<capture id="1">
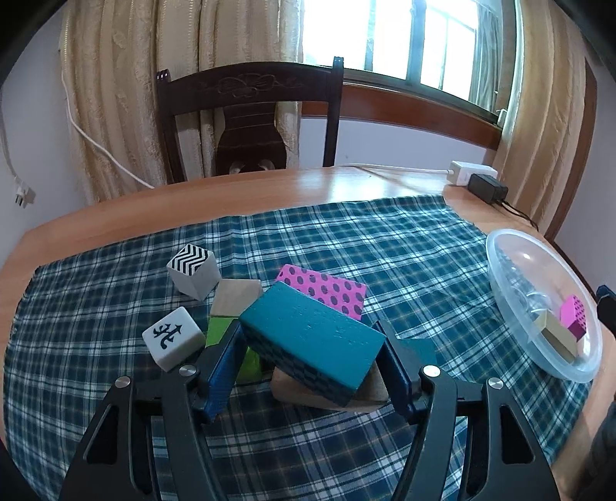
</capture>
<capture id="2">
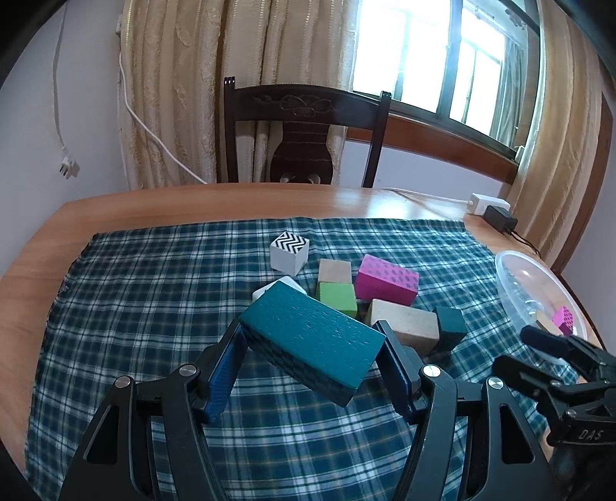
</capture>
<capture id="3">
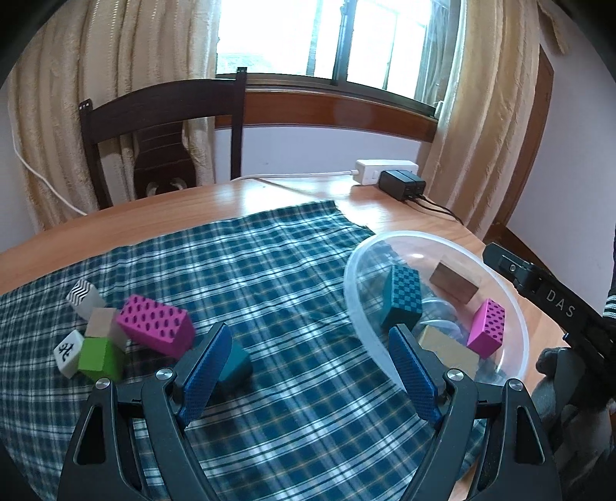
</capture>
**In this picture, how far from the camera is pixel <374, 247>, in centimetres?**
25.4

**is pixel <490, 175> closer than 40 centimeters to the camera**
Nope.

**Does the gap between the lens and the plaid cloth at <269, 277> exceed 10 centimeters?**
Yep.

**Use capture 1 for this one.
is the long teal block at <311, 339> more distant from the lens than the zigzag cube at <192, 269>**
Nope.

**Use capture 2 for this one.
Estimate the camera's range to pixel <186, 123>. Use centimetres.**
52.8

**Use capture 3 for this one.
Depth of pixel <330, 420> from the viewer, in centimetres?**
14.1

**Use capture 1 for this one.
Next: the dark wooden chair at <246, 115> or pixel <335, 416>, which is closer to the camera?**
pixel <335, 416>

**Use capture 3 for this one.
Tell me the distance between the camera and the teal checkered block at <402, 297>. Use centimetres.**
19.5

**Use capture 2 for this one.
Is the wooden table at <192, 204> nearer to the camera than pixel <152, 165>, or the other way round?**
wooden table at <192, 204>

